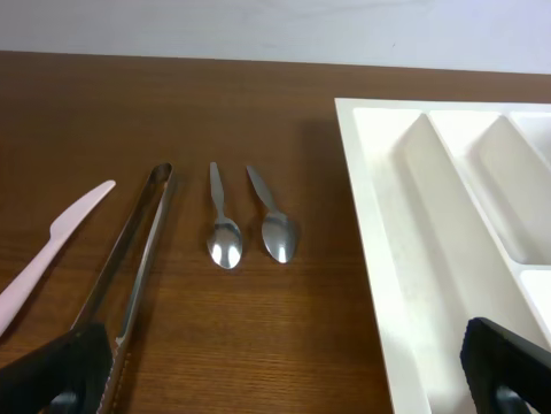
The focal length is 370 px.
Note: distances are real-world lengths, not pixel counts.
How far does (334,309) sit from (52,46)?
596 millimetres

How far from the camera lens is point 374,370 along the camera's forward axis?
231mm

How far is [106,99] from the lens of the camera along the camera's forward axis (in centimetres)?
48.4

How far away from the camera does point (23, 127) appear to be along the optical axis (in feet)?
1.43

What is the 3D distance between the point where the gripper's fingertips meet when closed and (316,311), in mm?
173

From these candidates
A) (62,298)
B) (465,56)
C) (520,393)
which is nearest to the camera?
(520,393)

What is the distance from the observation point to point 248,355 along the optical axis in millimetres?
238

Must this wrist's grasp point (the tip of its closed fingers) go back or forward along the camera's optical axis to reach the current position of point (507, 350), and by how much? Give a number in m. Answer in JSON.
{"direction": "back", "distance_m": 0.020}

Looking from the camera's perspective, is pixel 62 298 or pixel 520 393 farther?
pixel 62 298

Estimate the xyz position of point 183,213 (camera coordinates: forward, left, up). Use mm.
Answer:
(332, 81, -6)

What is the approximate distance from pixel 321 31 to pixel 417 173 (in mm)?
304

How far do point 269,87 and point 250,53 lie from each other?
10.2 cm

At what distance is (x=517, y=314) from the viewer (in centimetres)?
21.7

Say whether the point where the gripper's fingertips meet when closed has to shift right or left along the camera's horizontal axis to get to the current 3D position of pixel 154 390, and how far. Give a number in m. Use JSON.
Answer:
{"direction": "left", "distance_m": 0.074}

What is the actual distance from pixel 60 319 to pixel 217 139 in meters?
0.24

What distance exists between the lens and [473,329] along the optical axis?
0.09 metres

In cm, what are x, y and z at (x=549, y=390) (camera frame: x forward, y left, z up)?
(6.4, -4.9, -3.3)

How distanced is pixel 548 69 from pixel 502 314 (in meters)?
0.53

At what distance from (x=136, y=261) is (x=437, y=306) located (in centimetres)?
22.9

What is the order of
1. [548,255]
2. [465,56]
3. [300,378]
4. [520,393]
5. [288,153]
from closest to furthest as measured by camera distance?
[520,393], [300,378], [548,255], [288,153], [465,56]

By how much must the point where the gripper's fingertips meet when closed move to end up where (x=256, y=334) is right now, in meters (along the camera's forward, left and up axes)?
(0.154, 0.015, -0.051)

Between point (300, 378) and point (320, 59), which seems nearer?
point (300, 378)

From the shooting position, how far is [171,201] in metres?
0.34

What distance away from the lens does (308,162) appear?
389mm

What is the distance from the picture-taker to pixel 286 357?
0.24 m

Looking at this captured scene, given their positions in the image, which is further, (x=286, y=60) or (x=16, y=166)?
(x=286, y=60)

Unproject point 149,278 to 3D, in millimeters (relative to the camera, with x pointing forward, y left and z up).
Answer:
(281, 93, -53)
